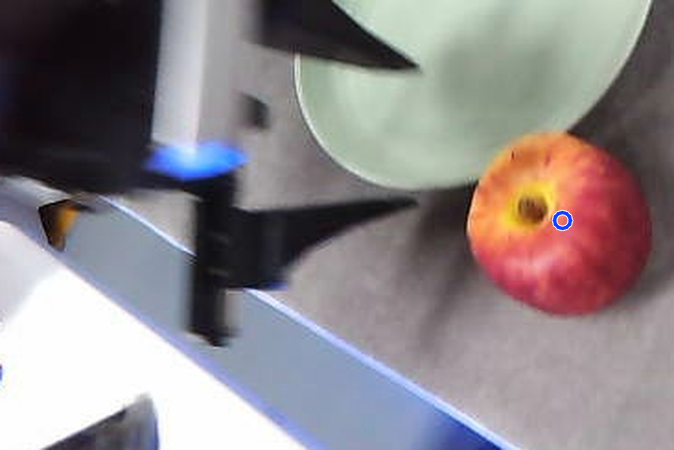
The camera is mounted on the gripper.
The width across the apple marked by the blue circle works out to 72 millimeters.
